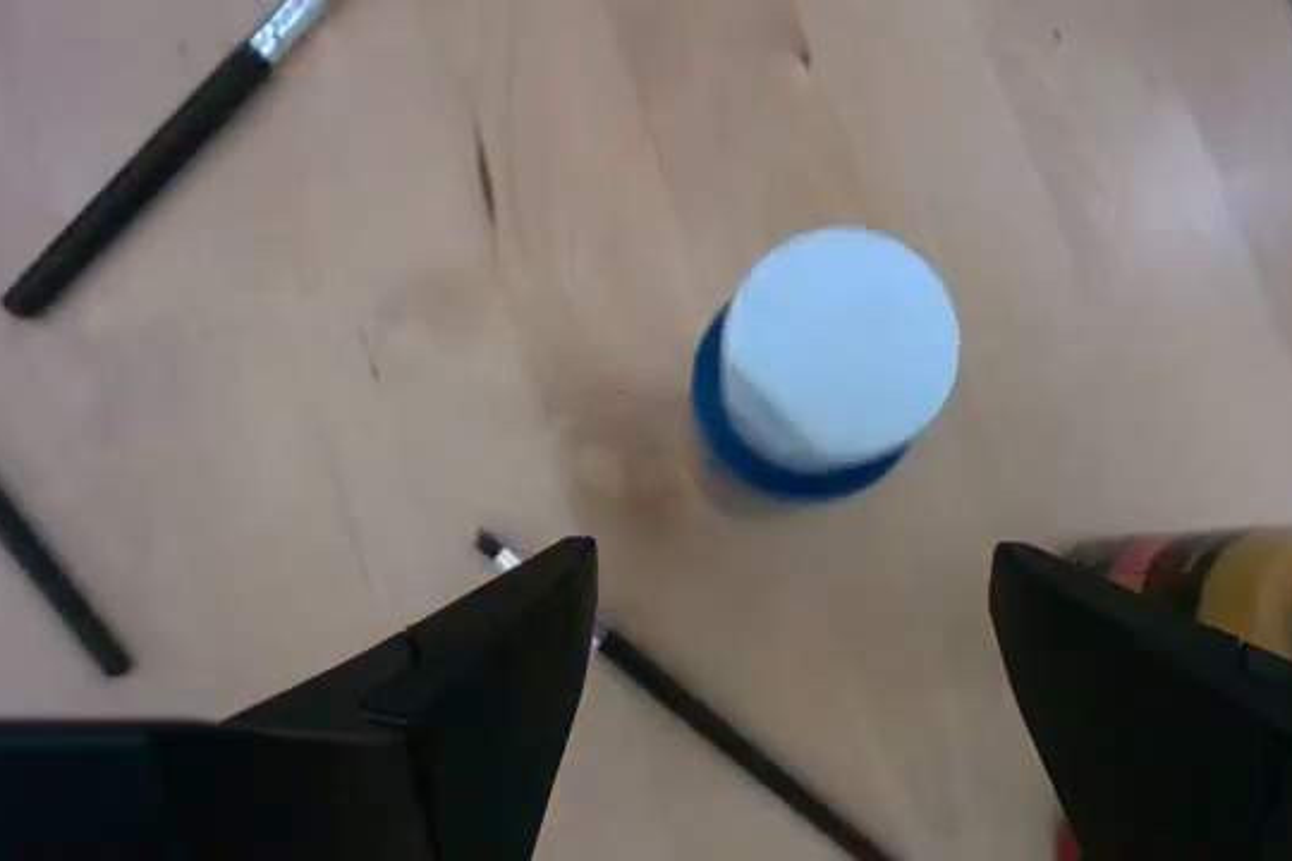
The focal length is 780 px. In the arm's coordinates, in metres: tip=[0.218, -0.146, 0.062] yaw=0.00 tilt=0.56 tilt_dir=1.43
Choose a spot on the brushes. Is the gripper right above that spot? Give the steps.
Brushes: at (20, 551)
Spot straight below the gripper: (739, 584)
Offset right in the picture ≈ -0.157 m
Offset up in the picture ≈ 0.007 m
Picture right, in the arm's axes = (cos(yaw), sin(yaw)) = (cos(0.00), sin(0.00)) = (1.000, 0.000)
Picture up, in the arm's axes = (-sin(yaw), cos(yaw)) = (0.000, 1.000)
Move = offset right * picture right + offset up * picture up = -0.157 * (1.000, 0.000) + 0.007 * (0.000, 1.000) = (-0.157, 0.007) m
Target = tip + move = (0.218, -0.146) + (-0.157, 0.007) = (0.061, -0.139) m
Distance to move = sqrt((-0.157)^2 + 0.007^2) = 0.157 m
Lined up (within 0.02 m)? 0.157 >= 0.02, so no
